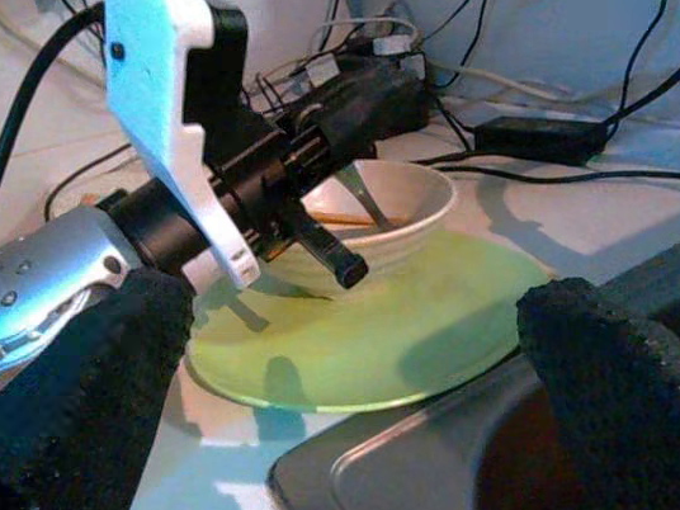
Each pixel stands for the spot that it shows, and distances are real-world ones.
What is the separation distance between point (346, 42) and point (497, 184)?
373 mm

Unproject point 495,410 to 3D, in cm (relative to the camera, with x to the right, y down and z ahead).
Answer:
(7.6, 7.6, 25.4)

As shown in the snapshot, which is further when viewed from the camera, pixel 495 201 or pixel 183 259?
pixel 495 201

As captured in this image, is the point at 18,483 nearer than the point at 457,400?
Yes

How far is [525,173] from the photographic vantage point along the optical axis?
51.8 cm

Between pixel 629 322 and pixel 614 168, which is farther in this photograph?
pixel 614 168

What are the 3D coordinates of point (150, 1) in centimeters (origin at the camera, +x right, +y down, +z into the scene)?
(-5.0, -6.7, 13.2)

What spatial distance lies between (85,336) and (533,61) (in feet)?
1.981

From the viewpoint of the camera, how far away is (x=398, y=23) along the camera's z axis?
737mm

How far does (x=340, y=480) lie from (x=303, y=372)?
0.247ft

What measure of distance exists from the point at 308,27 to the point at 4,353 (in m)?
0.775

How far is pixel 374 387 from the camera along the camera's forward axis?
0.880 feet

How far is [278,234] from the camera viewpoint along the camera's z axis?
211 millimetres

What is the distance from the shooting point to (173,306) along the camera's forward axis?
9.3cm

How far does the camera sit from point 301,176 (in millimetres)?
208

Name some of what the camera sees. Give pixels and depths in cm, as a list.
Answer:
- white bowl [395, 197]: 39.0 cm

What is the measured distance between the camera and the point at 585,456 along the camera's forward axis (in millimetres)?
83

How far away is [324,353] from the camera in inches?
11.94
